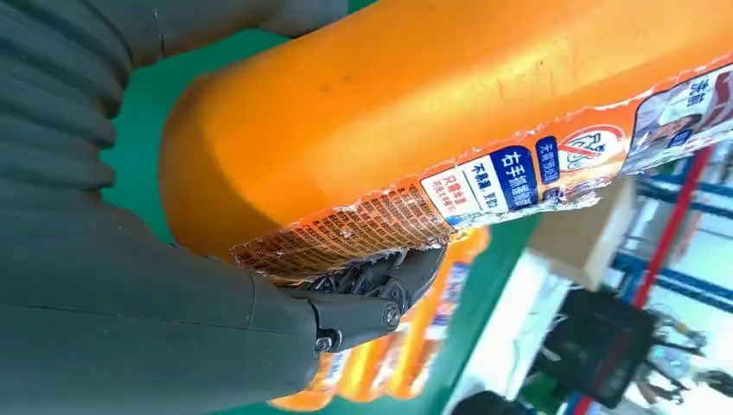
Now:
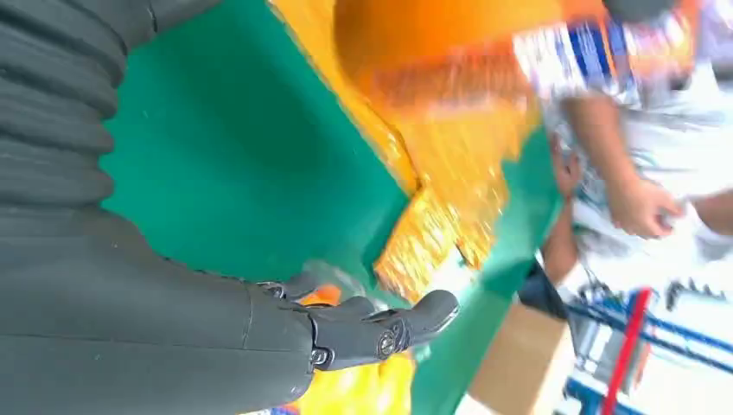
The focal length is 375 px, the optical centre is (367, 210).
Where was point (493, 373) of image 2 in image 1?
[552, 228]
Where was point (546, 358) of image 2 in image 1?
[607, 207]
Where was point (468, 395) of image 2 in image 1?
[527, 250]
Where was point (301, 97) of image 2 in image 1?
out of view
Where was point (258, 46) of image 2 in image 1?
out of view
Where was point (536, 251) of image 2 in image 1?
hidden
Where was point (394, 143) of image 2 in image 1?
out of view
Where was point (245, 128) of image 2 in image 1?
out of view
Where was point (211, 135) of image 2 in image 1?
out of view
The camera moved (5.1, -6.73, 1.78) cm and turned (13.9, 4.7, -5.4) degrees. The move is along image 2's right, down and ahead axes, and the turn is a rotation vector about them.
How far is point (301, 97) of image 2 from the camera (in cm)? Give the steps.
Match in image 1: out of view, so can't triangulate
Depth ~ 30.6 cm
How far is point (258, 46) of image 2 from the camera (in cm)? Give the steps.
Match in image 1: out of view, so can't triangulate
Depth ~ 27.0 cm
